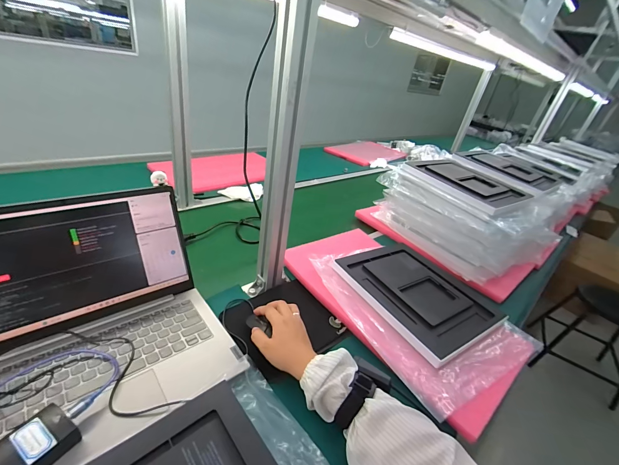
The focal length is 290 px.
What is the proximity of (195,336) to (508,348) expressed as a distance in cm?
57.0

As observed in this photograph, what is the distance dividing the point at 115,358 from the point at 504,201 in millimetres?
940

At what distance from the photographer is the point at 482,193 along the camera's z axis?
815mm

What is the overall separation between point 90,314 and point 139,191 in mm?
217

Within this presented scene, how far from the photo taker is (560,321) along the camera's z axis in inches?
50.01

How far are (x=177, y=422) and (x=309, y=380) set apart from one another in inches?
6.89

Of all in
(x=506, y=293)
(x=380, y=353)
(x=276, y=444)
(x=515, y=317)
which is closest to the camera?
(x=276, y=444)

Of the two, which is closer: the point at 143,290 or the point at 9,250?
the point at 143,290

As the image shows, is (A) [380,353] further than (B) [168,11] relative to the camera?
No

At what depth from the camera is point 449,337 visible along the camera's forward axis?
0.541m

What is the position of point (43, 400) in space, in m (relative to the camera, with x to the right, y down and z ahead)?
(-0.339, 0.213, 0.374)

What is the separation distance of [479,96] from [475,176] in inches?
49.37

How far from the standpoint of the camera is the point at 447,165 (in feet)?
3.135

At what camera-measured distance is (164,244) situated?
1.819 feet

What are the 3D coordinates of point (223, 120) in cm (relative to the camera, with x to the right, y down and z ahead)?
(-45.0, -58.5, 153.8)

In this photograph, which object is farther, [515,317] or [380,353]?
[515,317]

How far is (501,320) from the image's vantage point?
1.979 feet

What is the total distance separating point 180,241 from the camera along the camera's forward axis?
1.886 feet

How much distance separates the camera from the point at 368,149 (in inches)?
71.99

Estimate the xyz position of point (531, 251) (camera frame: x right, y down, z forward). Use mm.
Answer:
(644, 54, 854)

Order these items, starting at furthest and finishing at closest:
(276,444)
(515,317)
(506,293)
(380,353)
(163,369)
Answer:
(506,293) → (515,317) → (380,353) → (163,369) → (276,444)

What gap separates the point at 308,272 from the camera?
671mm

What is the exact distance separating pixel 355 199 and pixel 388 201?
130 mm
